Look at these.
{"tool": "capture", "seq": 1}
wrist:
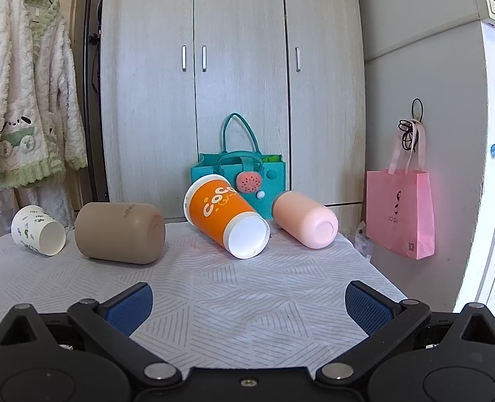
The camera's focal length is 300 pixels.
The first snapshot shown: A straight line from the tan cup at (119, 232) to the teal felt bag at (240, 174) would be 59.5 centimeters long.
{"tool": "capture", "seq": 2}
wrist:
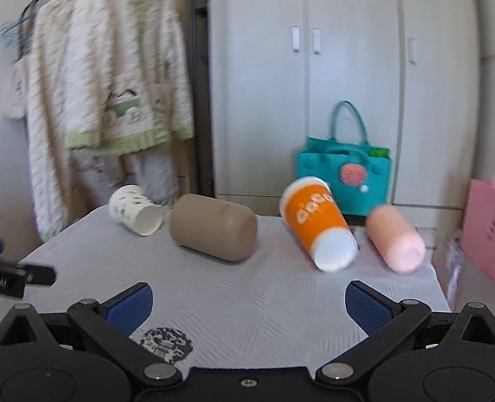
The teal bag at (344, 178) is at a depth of 85.5 centimeters.
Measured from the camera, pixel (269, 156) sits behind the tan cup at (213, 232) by 72.6 centimeters.
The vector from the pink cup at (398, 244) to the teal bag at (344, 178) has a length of 53.7 centimeters.
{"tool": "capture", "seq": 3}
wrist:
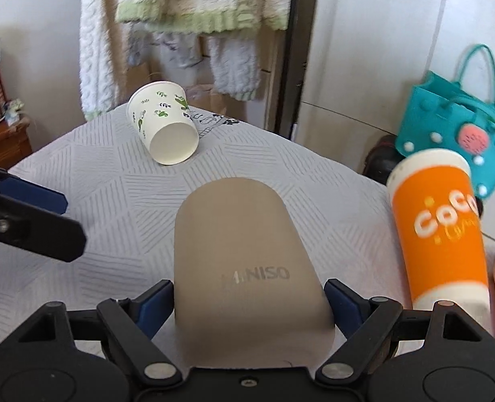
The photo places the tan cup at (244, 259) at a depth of 11.7 centimeters.
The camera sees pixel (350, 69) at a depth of 78.6 centimeters.
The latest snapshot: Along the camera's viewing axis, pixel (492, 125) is 48.1 centimeters out.
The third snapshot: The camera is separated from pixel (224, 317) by 10.0 centimeters.
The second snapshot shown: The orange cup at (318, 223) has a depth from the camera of 37.0 centimeters.
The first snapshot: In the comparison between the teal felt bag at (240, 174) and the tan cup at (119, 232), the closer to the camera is the tan cup.
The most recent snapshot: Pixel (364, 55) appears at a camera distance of 74.0 centimeters.
